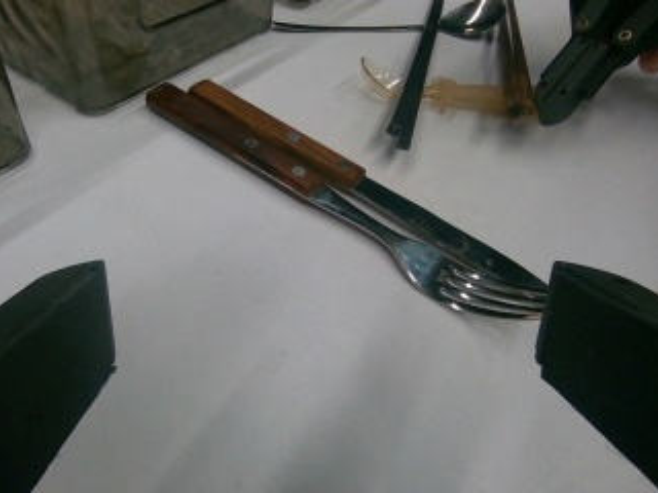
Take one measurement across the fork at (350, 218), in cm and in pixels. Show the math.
True span: about 19.2 cm
Opposite edges: (148, 104), (526, 317)
Span in pixels = sqrt((526 - 148)^2 + (317 - 104)^2) = 434 px
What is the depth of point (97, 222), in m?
0.175
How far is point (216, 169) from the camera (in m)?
0.203
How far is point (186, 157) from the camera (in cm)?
20.6
